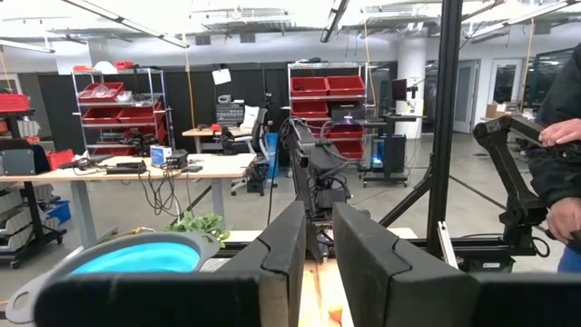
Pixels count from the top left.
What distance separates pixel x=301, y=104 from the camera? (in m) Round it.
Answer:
about 4.56 m
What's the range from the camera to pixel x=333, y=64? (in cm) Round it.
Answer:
about 460 cm
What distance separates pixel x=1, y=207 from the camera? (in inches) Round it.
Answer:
about 91 in
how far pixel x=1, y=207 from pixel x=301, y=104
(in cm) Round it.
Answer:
about 356 cm
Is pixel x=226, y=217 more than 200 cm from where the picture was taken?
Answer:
yes
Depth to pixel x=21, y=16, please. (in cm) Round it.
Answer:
about 434 cm
